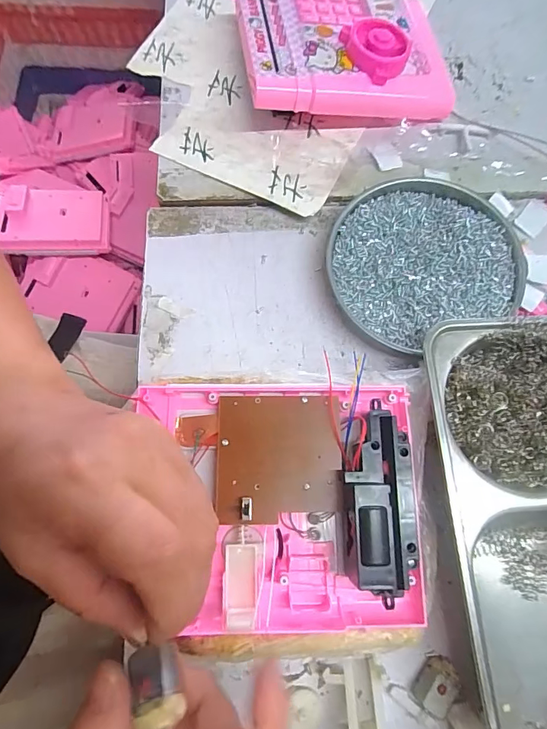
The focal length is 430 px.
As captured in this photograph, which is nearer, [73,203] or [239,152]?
[239,152]

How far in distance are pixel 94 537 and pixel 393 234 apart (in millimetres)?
282

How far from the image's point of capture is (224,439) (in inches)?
10.06

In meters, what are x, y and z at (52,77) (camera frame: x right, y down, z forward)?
(-0.549, -0.714, 1.070)

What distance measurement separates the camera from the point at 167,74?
369 mm

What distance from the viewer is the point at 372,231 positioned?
12.62 inches

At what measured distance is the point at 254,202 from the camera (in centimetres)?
34.0

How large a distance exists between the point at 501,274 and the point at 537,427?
0.112 m

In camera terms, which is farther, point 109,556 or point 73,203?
point 73,203

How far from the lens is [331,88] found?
32.3 centimetres

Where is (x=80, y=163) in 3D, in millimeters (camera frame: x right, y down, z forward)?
(-376, -394, 841)

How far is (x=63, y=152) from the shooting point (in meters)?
0.832

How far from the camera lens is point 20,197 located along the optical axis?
2.141 ft

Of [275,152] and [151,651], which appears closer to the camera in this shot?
[151,651]

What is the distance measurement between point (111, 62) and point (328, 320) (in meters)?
1.057

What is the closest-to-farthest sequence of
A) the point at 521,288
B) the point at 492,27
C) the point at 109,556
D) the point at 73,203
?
the point at 109,556, the point at 521,288, the point at 492,27, the point at 73,203

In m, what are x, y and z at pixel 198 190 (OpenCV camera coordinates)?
(-0.059, -0.136, 0.336)

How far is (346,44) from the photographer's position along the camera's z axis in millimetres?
327

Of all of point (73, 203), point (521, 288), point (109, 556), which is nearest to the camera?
point (109, 556)

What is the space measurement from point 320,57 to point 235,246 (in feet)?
0.501

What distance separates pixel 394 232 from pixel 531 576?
0.249 m

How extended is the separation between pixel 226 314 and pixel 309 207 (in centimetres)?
10.6

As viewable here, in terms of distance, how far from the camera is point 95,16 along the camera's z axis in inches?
36.11
